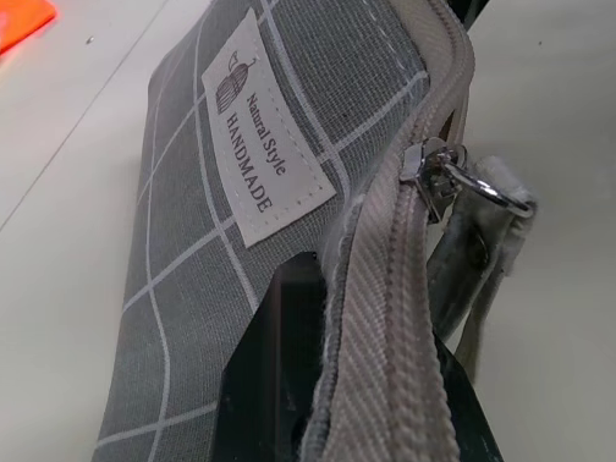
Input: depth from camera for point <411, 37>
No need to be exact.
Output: Point <411, 37> sits about 10 centimeters away.
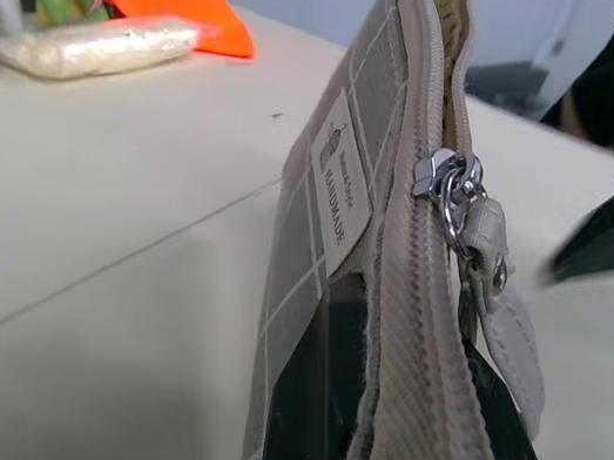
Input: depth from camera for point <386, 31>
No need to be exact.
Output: Point <386, 31> sits about 14 centimeters away.
